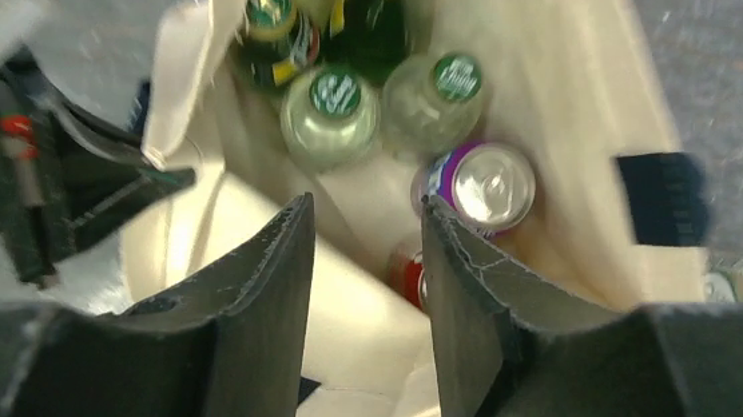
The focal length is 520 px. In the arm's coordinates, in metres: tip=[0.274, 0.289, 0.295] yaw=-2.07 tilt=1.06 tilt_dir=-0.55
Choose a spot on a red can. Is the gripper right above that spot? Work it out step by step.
Red can: at (408, 286)
Where the gripper would land: (336, 233)
Error right in the picture ≈ 0.042 m
Error up in the picture ≈ -0.036 m
Picture right, in the arm's axes = (cos(yaw), sin(yaw)) = (cos(-2.07), sin(-2.07)) = (-0.479, -0.878)
Picture up, in the arm's axes = (-sin(yaw), cos(yaw)) = (0.878, -0.479)
Move = error right * picture right + error up * picture up = 0.042 * (-0.479, -0.878) + (-0.036) * (0.878, -0.479) = (-0.052, -0.020) m
Target = tip + move = (0.274, 0.289) + (-0.052, -0.020) = (0.222, 0.269) m
Distance to move = sqrt((-0.052)^2 + (-0.020)^2) = 0.056 m
Lined up (within 0.02 m)? 0.056 >= 0.02, so no
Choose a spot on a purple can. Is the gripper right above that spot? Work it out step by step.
Purple can: at (485, 179)
Where the gripper would land: (336, 233)
Error right in the picture ≈ 0.089 m
Error up in the picture ≈ 0.030 m
Picture right, in the arm's axes = (cos(yaw), sin(yaw)) = (cos(-2.07), sin(-2.07)) = (-0.479, -0.878)
Picture up, in the arm's axes = (-sin(yaw), cos(yaw)) = (0.878, -0.479)
Move = error right * picture right + error up * picture up = 0.089 * (-0.479, -0.878) + 0.030 * (0.878, -0.479) = (-0.016, -0.093) m
Target = tip + move = (0.274, 0.289) + (-0.016, -0.093) = (0.258, 0.196) m
Distance to move = sqrt((-0.016)^2 + (-0.093)^2) = 0.094 m
Lined up (within 0.02 m)? 0.094 >= 0.02, so no
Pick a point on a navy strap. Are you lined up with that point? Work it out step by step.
Navy strap: at (663, 182)
Where the gripper would land: (336, 233)
Error right in the picture ≈ 0.127 m
Error up in the picture ≈ 0.016 m
Picture right, in the arm's axes = (cos(yaw), sin(yaw)) = (cos(-2.07), sin(-2.07)) = (-0.479, -0.878)
Picture up, in the arm's axes = (-sin(yaw), cos(yaw)) = (0.878, -0.479)
Move = error right * picture right + error up * picture up = 0.127 * (-0.479, -0.878) + 0.016 * (0.878, -0.479) = (-0.047, -0.119) m
Target = tip + move = (0.274, 0.289) + (-0.047, -0.119) = (0.227, 0.170) m
Distance to move = sqrt((-0.047)^2 + (-0.119)^2) = 0.128 m
Lined up (within 0.02 m)? 0.128 >= 0.02, so no
